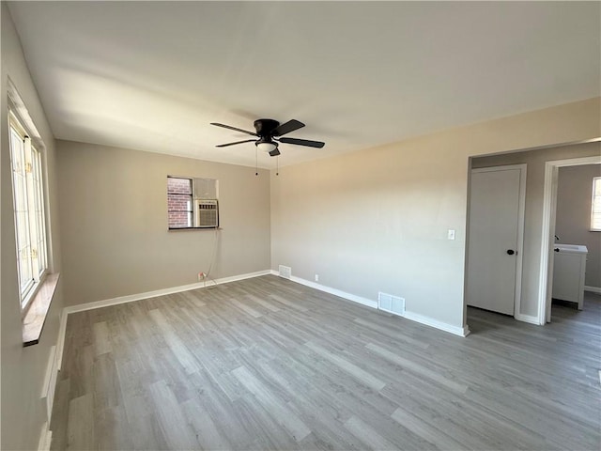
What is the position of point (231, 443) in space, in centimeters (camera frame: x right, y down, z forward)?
(-45, 142, 167)

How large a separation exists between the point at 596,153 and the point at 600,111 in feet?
3.58

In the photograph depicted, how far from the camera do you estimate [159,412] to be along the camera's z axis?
6.28 feet

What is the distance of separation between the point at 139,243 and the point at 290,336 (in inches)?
119

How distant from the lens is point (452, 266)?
10.4 ft

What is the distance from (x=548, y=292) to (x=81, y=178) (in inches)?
263

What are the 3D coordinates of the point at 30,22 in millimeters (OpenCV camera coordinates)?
(-1462, -1101, 1384)

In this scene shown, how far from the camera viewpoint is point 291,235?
18.1 feet

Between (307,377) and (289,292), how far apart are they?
2.40 meters

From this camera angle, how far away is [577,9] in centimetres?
130

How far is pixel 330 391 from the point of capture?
214cm

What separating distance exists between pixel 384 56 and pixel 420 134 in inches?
76.7

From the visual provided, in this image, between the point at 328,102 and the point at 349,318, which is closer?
the point at 328,102

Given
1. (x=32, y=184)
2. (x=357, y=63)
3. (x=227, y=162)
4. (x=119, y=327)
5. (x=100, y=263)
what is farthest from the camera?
(x=227, y=162)

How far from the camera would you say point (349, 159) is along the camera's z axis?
4.28 m

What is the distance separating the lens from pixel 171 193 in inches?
183

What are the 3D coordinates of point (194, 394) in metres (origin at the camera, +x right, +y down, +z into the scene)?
(-0.87, 1.39, 2.11)

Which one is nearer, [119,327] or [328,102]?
[328,102]

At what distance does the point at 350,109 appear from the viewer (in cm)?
254

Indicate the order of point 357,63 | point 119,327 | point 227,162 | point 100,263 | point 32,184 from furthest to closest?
point 227,162 > point 100,263 > point 119,327 > point 32,184 > point 357,63

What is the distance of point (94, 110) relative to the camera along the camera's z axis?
2576 millimetres

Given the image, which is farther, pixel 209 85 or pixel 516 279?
pixel 516 279

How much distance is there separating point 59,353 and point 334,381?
277 centimetres
